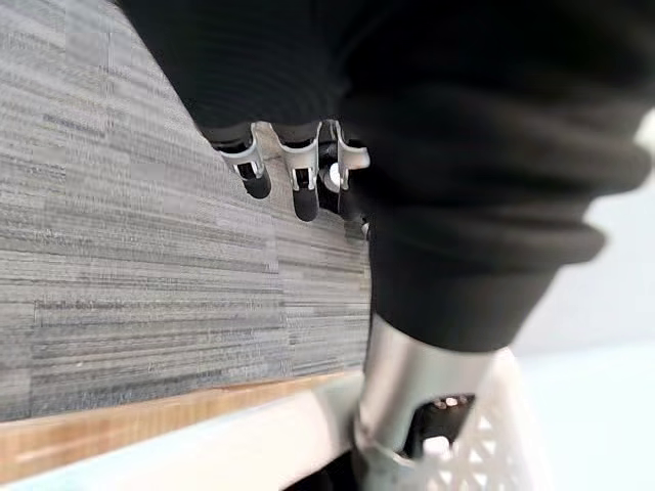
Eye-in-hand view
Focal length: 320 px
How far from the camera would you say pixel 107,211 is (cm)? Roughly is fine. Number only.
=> 50
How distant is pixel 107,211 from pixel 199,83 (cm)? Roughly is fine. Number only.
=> 55
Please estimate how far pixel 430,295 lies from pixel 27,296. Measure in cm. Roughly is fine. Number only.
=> 55
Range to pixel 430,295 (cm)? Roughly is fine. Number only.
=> 6
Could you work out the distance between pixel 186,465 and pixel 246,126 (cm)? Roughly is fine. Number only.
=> 9
